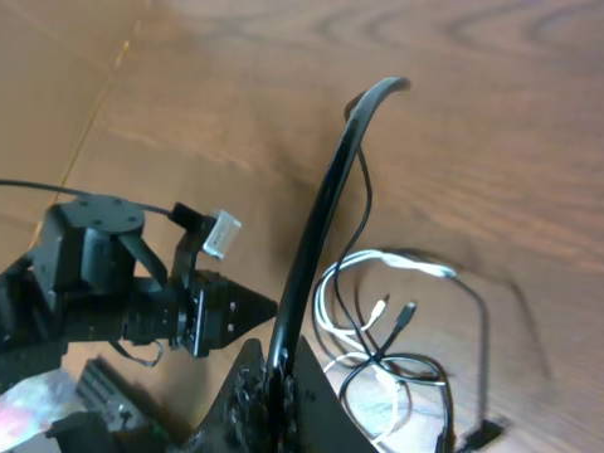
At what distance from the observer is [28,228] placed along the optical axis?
855 millimetres

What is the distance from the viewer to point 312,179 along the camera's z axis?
565mm

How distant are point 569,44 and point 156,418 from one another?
0.699m

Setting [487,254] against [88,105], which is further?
[88,105]

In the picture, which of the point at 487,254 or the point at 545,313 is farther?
the point at 487,254

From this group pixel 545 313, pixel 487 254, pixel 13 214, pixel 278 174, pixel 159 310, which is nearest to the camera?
pixel 159 310

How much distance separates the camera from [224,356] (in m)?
0.556

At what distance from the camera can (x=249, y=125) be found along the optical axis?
0.649 meters

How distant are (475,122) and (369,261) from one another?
19.9cm

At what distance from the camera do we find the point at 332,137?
22.38 inches

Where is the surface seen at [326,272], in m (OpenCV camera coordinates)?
(0.029, 0.057, 0.516)

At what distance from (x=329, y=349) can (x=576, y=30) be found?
0.442 meters

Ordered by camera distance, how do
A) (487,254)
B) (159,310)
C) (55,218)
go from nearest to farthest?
(55,218)
(159,310)
(487,254)

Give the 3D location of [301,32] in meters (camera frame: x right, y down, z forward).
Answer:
(-0.002, -0.311, 0.652)

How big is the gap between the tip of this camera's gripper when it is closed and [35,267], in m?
0.286

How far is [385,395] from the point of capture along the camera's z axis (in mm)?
447

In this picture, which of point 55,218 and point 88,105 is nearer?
point 55,218

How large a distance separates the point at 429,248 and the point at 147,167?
52.9 cm

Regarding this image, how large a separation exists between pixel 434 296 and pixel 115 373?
1.682 ft

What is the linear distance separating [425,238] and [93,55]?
806 millimetres

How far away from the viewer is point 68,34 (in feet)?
2.627

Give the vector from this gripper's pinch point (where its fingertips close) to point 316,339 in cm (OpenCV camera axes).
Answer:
(2.5, 10.2, 40.6)

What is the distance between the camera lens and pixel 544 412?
0.383 meters

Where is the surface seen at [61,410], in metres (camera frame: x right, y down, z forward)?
(-0.408, 0.312, 0.654)

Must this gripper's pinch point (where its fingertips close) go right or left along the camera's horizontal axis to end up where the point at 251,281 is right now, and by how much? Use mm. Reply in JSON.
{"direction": "left", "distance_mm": 63}

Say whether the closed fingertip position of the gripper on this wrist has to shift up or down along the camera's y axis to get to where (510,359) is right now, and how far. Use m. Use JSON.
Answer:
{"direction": "down", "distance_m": 0.092}

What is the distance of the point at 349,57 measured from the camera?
0.593m
